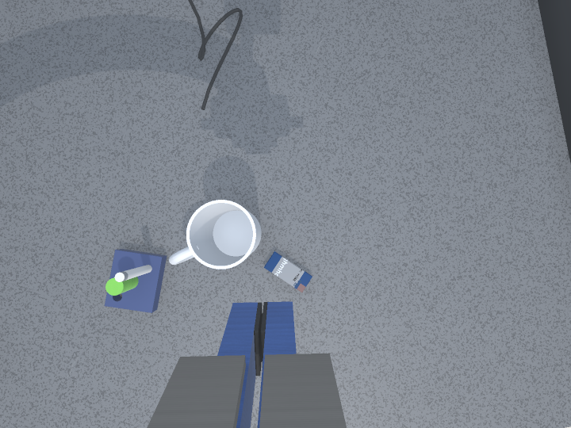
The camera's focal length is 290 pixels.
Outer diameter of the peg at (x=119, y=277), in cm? 1.0 cm
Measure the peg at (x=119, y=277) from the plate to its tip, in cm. 6.7 cm
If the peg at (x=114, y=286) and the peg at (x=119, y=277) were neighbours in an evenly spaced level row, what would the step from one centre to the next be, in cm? 2.6 cm
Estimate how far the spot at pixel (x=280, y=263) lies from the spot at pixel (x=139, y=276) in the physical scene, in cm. 17.6 cm
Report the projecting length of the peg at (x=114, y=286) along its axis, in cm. 3.6 cm
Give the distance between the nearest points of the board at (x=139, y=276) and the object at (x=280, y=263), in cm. 12.8 cm
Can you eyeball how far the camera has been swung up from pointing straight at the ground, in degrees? 4°
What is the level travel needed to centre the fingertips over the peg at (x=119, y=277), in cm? 15.3 cm
